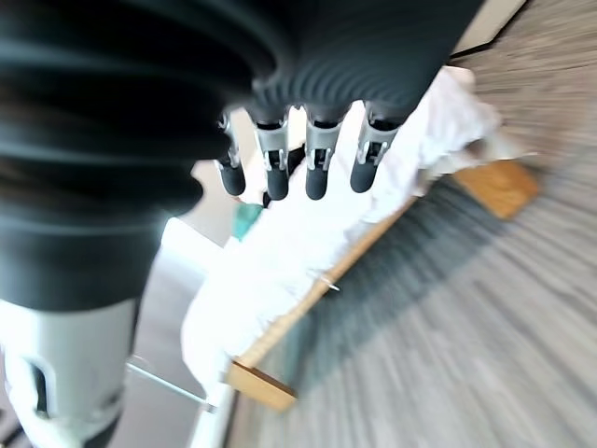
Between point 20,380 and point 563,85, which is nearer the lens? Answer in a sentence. Comparing point 563,85 and point 20,380, the smaller distance from the camera belongs to point 20,380.
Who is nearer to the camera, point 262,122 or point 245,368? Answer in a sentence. For point 262,122 versus point 245,368, closer to the camera is point 262,122.
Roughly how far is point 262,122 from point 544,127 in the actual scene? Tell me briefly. Straight-line distance, point 262,122 to point 544,127: 51.4 inches.
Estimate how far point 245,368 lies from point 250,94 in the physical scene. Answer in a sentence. Measured in 3D, the distance from point 250,94 to point 245,368 is 50.2 inches.
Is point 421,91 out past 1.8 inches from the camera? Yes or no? Yes
